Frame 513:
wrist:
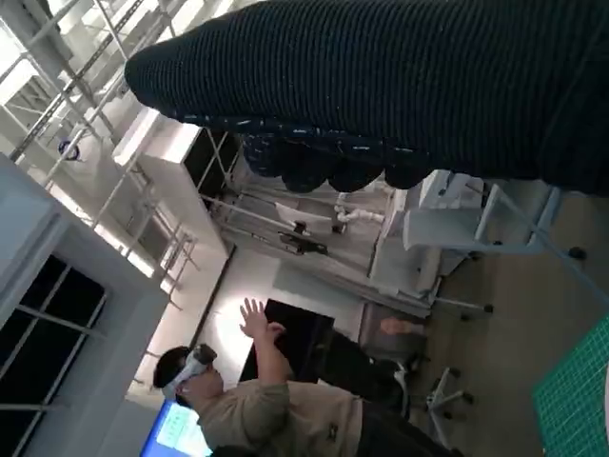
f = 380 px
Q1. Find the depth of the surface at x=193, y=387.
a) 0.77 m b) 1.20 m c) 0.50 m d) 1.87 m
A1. b

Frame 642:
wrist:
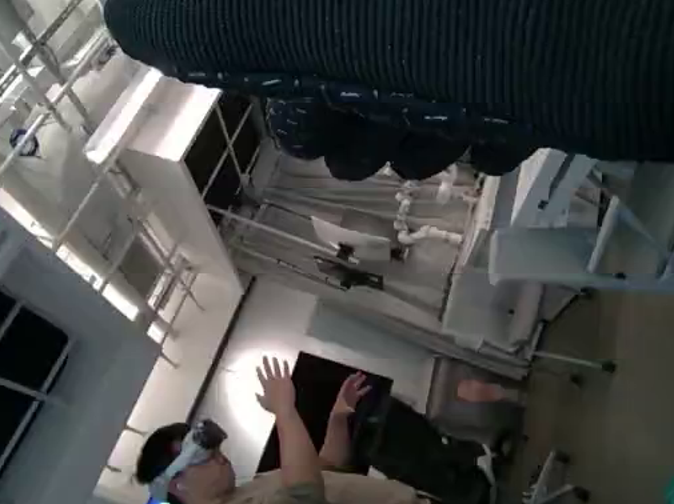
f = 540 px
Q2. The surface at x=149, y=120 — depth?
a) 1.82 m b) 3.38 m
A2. b

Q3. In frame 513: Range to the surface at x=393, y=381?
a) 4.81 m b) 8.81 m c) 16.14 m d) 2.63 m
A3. d

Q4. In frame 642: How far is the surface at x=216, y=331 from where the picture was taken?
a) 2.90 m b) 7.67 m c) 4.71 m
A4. c

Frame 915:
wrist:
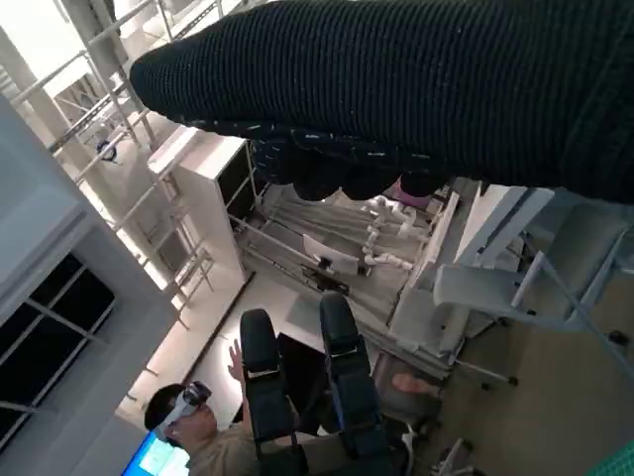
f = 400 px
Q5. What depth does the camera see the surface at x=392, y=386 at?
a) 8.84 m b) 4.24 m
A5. b

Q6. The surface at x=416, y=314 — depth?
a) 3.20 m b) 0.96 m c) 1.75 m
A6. a

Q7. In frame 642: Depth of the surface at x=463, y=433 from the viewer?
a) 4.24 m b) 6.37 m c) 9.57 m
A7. a

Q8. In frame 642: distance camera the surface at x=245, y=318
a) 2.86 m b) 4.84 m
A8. b

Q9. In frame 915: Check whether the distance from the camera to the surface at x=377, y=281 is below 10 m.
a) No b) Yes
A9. b

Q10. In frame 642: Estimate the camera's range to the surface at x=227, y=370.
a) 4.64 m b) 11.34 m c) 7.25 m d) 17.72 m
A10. a

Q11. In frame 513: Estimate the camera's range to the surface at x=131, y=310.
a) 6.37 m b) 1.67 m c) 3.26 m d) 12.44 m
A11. c

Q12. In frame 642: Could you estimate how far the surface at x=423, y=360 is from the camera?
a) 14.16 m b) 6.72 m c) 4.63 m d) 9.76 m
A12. c

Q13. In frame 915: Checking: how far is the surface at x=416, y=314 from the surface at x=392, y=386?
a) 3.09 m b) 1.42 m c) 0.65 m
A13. b

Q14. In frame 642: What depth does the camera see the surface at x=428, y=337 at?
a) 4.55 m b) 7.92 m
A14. a

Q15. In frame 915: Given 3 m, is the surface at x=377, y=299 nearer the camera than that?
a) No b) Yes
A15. a

